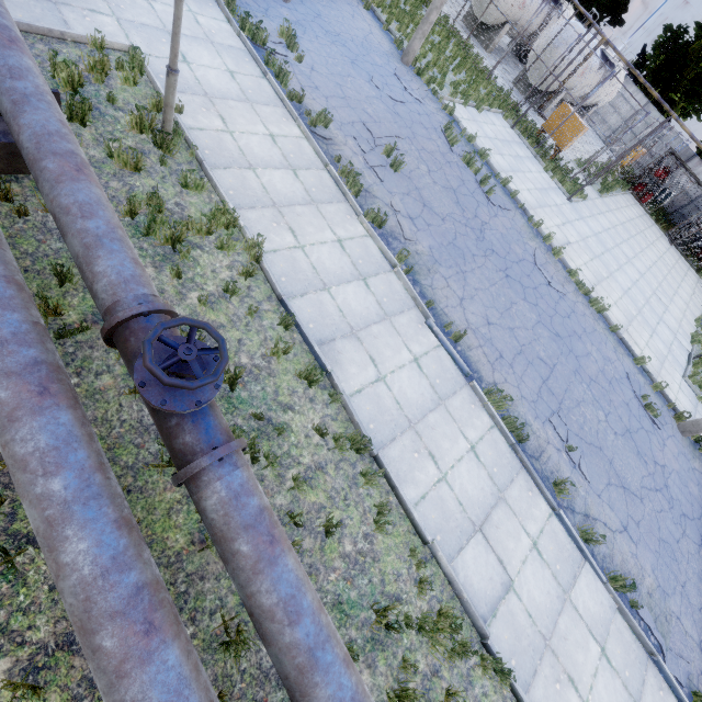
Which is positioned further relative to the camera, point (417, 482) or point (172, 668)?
point (417, 482)

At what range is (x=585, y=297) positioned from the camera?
12992 mm

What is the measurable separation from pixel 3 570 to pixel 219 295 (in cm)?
383

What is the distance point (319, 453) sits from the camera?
5.15 meters

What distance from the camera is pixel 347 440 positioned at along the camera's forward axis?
16.6 ft

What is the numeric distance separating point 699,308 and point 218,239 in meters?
28.1

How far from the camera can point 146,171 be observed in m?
5.84

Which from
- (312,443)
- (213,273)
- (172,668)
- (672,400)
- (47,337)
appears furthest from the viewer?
(672,400)

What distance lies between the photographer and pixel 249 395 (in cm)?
502

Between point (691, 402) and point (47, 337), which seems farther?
point (691, 402)

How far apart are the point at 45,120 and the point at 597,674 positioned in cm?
1111

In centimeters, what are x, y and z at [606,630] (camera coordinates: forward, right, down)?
(634, 460, 504)

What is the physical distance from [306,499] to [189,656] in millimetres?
2218

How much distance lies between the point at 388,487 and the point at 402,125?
11.5 metres

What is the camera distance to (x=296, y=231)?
22.9 ft

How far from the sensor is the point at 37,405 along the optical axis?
2.78 metres

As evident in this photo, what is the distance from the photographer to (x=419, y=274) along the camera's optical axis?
27.6 feet

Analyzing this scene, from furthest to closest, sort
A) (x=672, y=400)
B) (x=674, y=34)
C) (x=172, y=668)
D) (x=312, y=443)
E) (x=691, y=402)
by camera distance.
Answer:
(x=674, y=34), (x=691, y=402), (x=672, y=400), (x=312, y=443), (x=172, y=668)

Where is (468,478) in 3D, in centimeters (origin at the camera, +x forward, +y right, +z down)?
(635, 213, 231)

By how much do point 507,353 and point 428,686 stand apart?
668 centimetres

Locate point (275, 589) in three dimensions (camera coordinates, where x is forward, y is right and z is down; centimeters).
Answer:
(303, -65, 206)

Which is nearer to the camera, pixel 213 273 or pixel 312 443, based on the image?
pixel 312 443

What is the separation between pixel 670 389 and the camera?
43.1 ft
